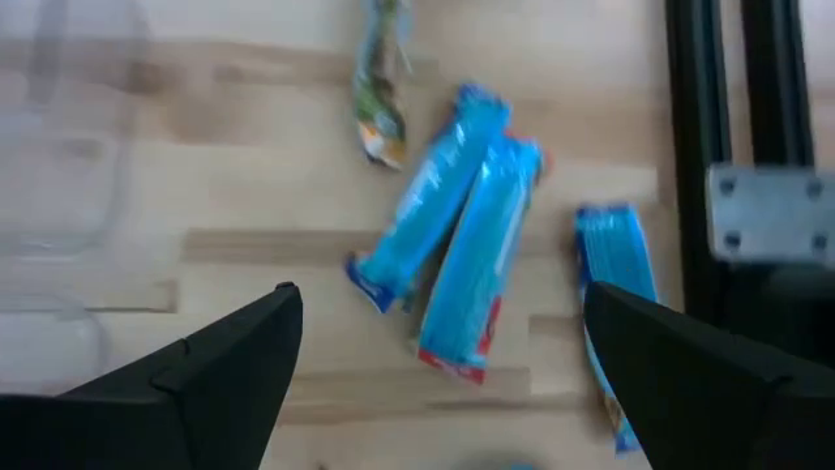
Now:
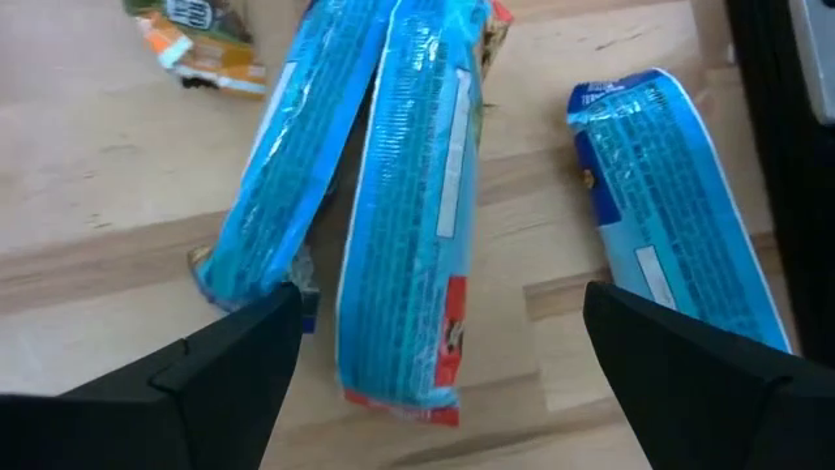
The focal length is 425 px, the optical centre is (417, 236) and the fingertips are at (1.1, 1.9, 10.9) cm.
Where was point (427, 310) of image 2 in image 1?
[481, 309]
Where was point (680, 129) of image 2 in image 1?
[633, 243]
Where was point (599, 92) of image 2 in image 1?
[593, 211]
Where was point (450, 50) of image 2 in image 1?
[519, 176]
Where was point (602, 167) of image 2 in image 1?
[587, 253]
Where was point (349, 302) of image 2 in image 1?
[438, 297]
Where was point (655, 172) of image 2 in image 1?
[616, 263]
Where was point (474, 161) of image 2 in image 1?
[519, 235]
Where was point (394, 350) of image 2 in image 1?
[458, 328]
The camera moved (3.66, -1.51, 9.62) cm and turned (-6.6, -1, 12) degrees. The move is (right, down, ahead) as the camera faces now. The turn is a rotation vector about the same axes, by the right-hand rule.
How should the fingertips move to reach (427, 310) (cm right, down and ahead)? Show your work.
Match in image 1: (481, 309)
Lens distortion: small
With the camera's turn undone = (481, 309) rotated by (6.6, 1, -12) degrees = (496, 244)
Parallax in x = 496 − 427 = 69 px
Pixels from centre = 496 − 417 = 79 px
Depth = (focal length × move right − pixels from centre × move ahead) / parallax = (425 × 3.66 − 79 × 9.62) / 69 = (1555.5 − 759.98) / 69 = 795.52 / 69 = 11.5 cm
Right of the camera = (x − centre x) × depth / focal length = (427 − 417) × 11.5 / 425 = 0.3 cm
Down from the camera = (y − centre y) × depth / focal length = (310 − 236) × 11.5 / 425 = 2.0 cm
Offset = (right, down, depth) − fingertips = (0.3, 2.0, 11.5) − (1.1, 1.9, 10.9) = (-0.8, 0.1, 0.6) cm
Between the fingers? maybe
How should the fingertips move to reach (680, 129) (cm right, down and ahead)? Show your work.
Match in image 1: (633, 243)
Lens distortion: small
With the camera's turn undone = (633, 243) rotated by (6.6, 1, -12) degrees = (636, 147)
Parallax in x = 636 − 680 = -44 px
Pixels from centre = 636 − 417 = 219 px
Depth = (focal length × move right − pixels from centre × move ahead) / parallax = (425 × 3.66 − 219 × 9.62) / (-44) = (1555.5 − 2106.78) / (-44) = -551.28 / (-44) = 12.5 cm
Right of the camera = (x − centre x) × depth / focal length = (680 − 417) × 12.5 / 425 = 7.7 cm
Down from the camera = (y − centre y) × depth / focal length = (129 − 236) × 12.5 / 425 = -3.1 cm
Offset = (right, down, depth) − fingertips = (7.7, -3.1, 12.5) − (1.1, 1.9, 10.9) = (6.6, -5.0, 1.6) cm
Between the fingers? no
